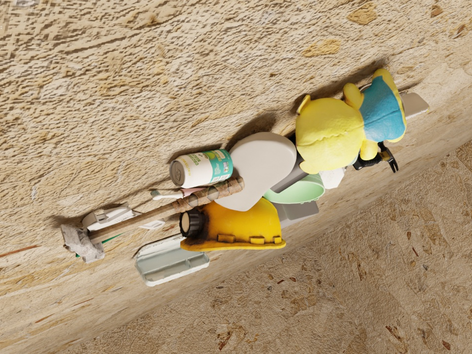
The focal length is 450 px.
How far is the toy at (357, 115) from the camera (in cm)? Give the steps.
Opposite edges: (295, 144), (402, 106)
Physical size across the line of sight: about 20.3 cm
Size in the image = sqrt((402 - 295)^2 + (144 - 106)^2) = 114 px
Distance = focal length * physical size / size in the image = 450 * 20.3 / 114 = 80.1 cm
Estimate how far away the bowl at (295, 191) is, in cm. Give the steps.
Opposite edges: (264, 197), (320, 176)
Physical size across the line of sight: about 14.4 cm
Size in the image = sqrt((320 - 264)^2 + (197 - 176)^2) = 60 px
Distance = focal length * physical size / size in the image = 450 * 14.4 / 60 = 108.0 cm
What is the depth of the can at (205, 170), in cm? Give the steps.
Opposite edges: (169, 174), (232, 164)
Physical size across the line of sight: about 10.8 cm
Size in the image = sqrt((232 - 169)^2 + (174 - 164)^2) = 64 px
Distance = focal length * physical size / size in the image = 450 * 10.8 / 64 = 75.9 cm
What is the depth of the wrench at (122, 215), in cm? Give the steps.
Opposite edges: (82, 223), (164, 220)
Physical size across the line of sight: about 16.5 cm
Size in the image = sqrt((164 - 82)^2 + (223 - 220)^2) = 82 px
Distance = focal length * physical size / size in the image = 450 * 16.5 / 82 = 90.5 cm
